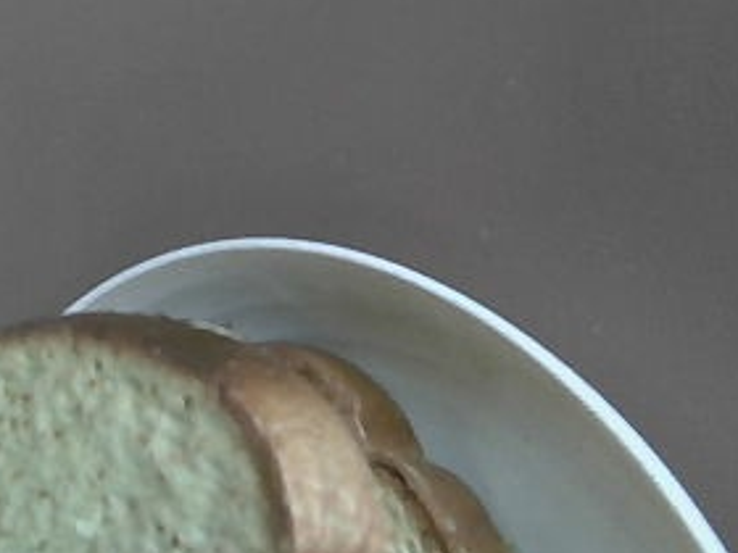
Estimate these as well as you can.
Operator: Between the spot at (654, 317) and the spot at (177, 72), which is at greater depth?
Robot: The spot at (177, 72)
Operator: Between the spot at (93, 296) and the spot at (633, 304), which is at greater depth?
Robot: The spot at (93, 296)
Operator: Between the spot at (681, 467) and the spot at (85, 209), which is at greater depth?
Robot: The spot at (85, 209)
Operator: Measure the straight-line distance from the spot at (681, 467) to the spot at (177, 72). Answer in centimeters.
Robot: 13.7 centimetres
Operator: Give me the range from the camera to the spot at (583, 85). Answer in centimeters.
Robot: 21.9 centimetres
